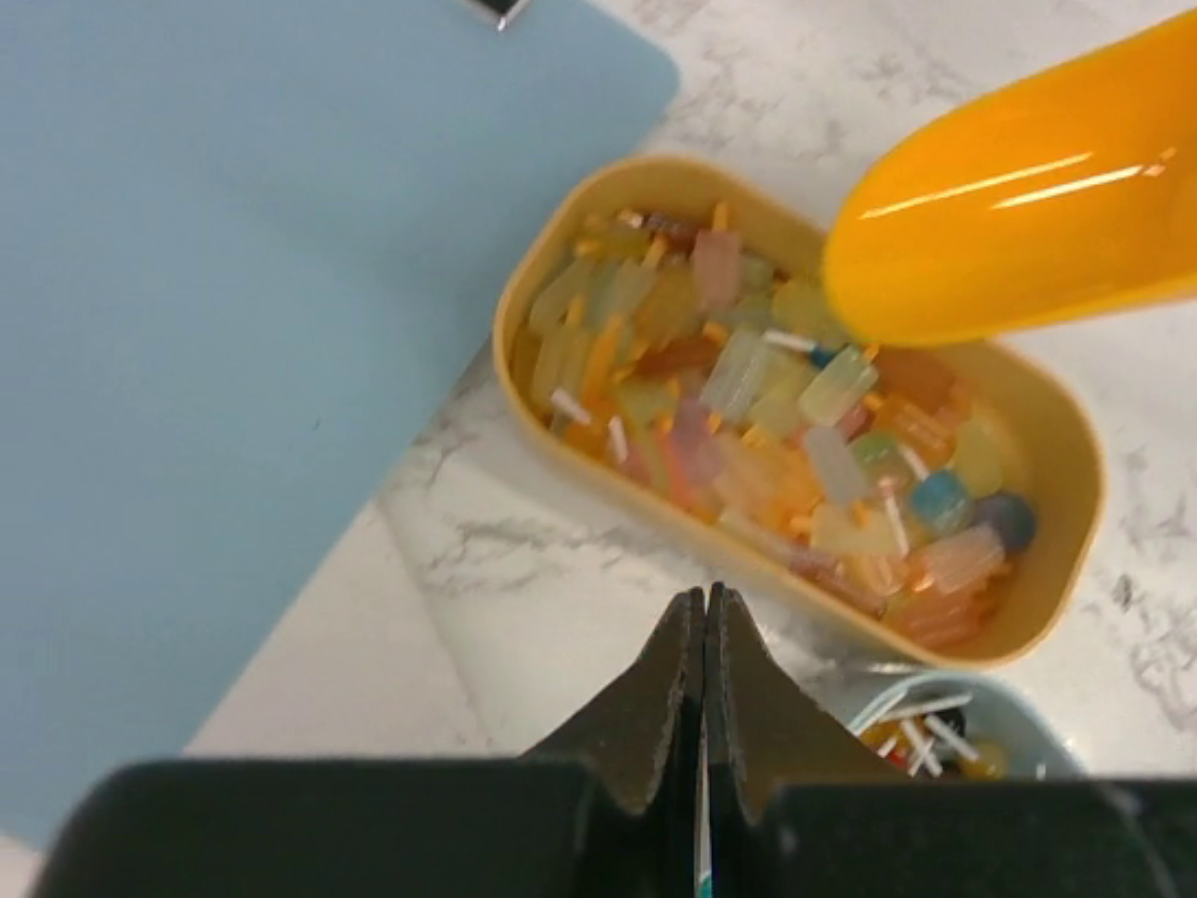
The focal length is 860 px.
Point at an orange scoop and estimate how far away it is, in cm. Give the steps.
Location: (1169, 165)
Edge pixels: (1081, 58), (1179, 298)
Apparent span = sqrt((1179 - 1081)^2 + (298 - 58)^2) = 259 px
Actual span ≈ 5.8 cm
Distance from the camera = focal length * actual span / apparent span = 860 * 5.8 / 259 = 19.3 cm
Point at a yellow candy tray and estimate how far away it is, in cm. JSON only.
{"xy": [1046, 440], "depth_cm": 28.1}
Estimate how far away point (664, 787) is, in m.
0.069
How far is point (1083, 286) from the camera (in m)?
0.193
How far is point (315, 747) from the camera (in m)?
0.236
